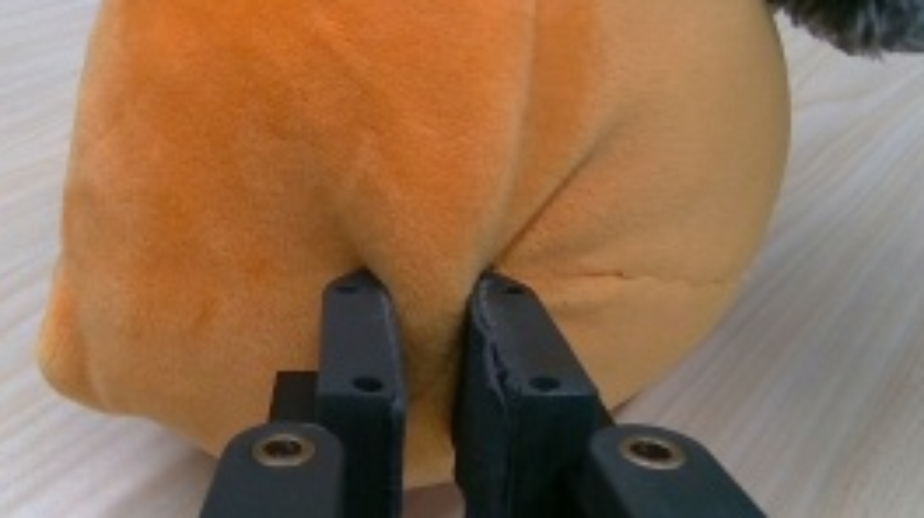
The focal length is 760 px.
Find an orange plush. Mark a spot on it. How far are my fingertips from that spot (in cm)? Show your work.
Where the fingertips would meet: pixel (421, 348), depth ≈ 11.4 cm
Orange plush: pixel (404, 141), depth ≈ 11.1 cm
Forward = object depth - fingertip depth = 11.1 - 11.4 = -0.3 cm
Right of the fingertips ≈ -0.3 cm
Down from the fingertips ≈ -3.0 cm
Distance = sqrt(forward^2 + right^2 + down^2) = sqrt((-0.3)^2 + (-0.3)^2 + (-3.0)^2) = 3.0 cm
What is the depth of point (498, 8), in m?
0.108
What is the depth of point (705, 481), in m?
0.067
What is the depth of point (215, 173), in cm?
11.8
